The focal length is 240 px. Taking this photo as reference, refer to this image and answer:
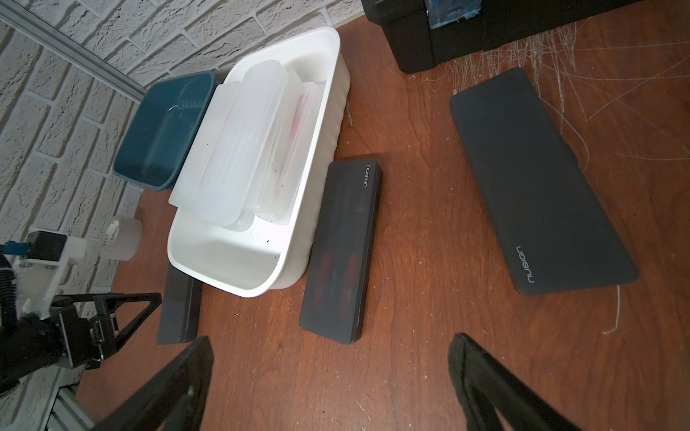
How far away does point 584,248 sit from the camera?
17.3cm

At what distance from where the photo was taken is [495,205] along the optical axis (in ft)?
0.684

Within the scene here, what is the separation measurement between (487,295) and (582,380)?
2.89 inches

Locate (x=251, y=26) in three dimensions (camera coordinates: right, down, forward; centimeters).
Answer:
(-16.6, -35.5, 49.7)

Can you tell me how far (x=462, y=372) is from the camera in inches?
3.75

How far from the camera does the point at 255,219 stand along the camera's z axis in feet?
1.284

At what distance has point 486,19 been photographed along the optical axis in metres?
0.242

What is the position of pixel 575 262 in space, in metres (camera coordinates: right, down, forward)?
(0.175, 0.034, 0.174)

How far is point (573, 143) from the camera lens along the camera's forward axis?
0.213m

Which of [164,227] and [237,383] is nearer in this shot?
[237,383]

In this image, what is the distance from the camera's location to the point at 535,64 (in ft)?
0.807

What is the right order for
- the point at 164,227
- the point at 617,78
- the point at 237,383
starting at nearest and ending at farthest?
the point at 617,78 < the point at 237,383 < the point at 164,227

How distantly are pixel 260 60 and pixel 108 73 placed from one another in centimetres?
55.3

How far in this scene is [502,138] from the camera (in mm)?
220

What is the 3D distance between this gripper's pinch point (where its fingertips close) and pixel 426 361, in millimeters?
174

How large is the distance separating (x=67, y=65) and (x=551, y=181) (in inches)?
38.33

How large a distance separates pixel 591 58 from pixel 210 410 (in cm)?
57.5

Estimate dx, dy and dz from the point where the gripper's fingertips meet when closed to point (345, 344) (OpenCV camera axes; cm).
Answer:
(1.3, 7.4, 14.8)

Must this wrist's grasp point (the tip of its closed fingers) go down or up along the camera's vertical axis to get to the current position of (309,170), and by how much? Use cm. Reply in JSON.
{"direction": "up", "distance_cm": 9.4}

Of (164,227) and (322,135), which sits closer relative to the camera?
(322,135)

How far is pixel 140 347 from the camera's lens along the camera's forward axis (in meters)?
0.452

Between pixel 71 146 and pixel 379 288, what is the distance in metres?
0.803

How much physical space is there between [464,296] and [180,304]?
41.5cm

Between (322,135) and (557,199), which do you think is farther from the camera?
(322,135)

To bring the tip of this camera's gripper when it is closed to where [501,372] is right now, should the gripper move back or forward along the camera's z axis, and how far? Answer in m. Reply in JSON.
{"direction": "back", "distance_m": 0.019}

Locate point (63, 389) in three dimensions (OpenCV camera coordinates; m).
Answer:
(-0.603, 0.374, 0.541)

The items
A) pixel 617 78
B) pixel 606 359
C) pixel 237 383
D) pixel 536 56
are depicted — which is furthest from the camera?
pixel 237 383
